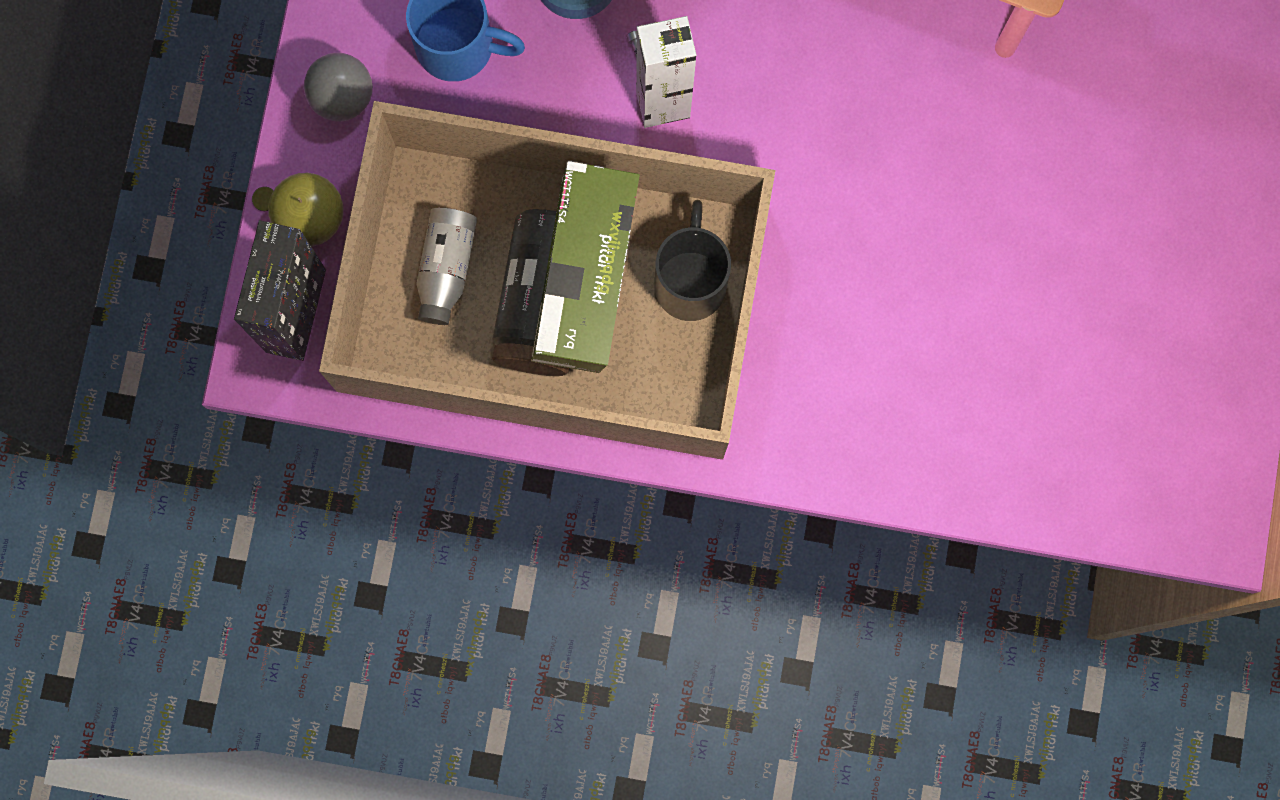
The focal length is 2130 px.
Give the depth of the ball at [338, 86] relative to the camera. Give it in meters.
2.05

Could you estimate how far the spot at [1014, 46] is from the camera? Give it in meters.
2.09

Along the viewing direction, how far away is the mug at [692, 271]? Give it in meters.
2.08

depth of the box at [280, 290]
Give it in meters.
1.91

